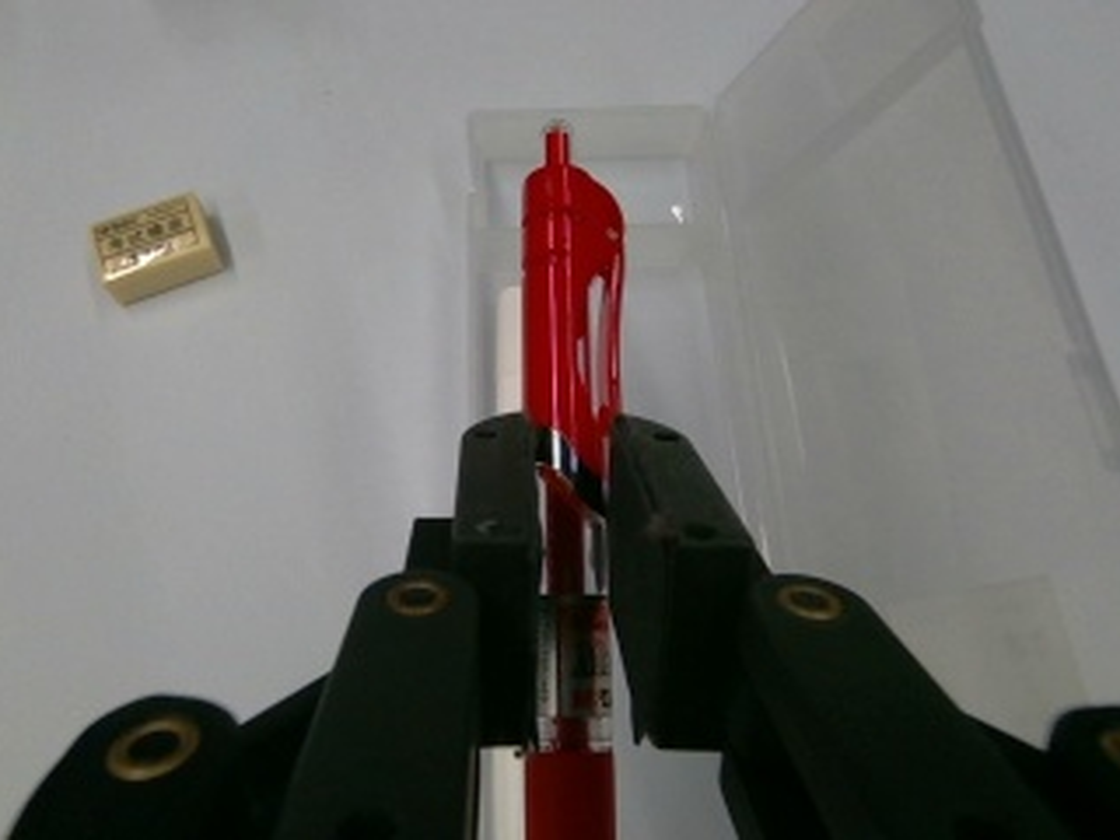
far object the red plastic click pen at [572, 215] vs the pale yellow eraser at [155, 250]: pale yellow eraser
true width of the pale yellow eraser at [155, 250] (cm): 3
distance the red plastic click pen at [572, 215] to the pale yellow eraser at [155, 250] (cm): 16
